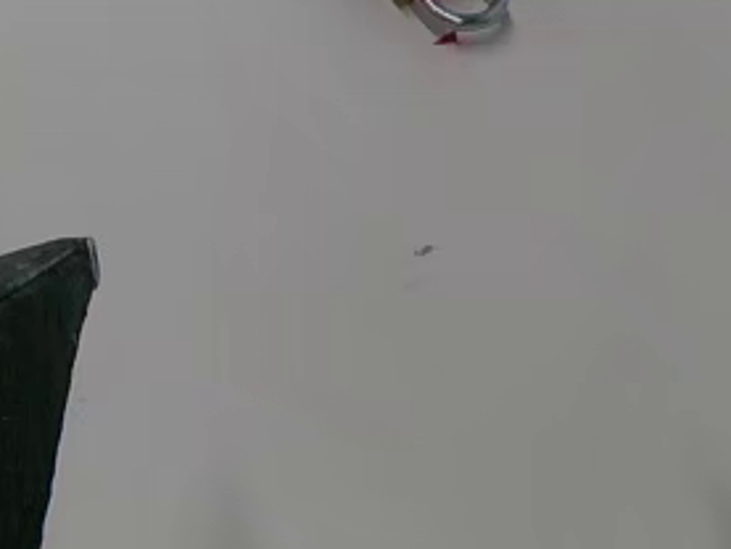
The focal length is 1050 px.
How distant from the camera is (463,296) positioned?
0.635ft

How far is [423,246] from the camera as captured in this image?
0.200 meters

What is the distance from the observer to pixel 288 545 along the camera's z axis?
0.168m

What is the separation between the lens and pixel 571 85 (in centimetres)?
22.4

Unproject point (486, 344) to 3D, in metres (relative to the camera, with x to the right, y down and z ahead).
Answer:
(0.022, 0.012, 0.187)

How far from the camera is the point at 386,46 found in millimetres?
227

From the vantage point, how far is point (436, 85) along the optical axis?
0.222 metres

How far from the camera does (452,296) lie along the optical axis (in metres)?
0.193

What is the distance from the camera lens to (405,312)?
0.628 ft

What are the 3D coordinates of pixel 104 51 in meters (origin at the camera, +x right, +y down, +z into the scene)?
(-0.057, -0.049, 0.224)

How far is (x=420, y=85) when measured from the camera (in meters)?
0.222
